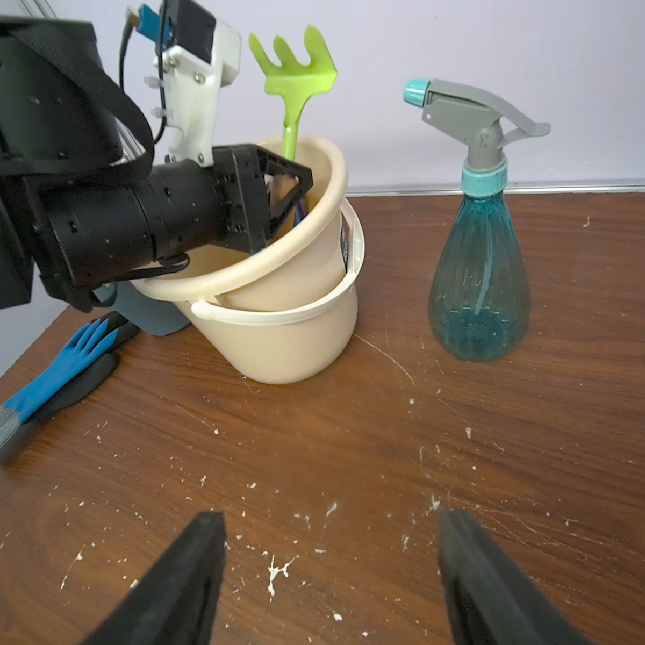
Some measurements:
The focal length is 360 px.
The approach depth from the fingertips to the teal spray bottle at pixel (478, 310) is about 9.0 in.
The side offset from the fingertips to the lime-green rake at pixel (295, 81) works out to 0.7 in left.
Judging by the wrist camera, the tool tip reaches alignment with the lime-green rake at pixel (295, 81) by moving up.
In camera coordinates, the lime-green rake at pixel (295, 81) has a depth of 11.7 in.
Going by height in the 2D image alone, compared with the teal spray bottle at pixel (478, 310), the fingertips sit lower.
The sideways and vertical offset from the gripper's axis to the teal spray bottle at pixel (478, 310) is 5.5 in right and 1.7 in down.
